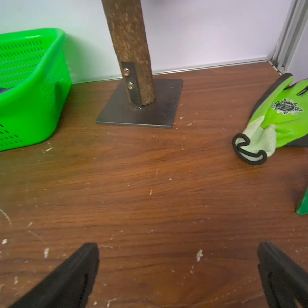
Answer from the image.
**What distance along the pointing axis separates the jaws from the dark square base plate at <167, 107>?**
275 millimeters.

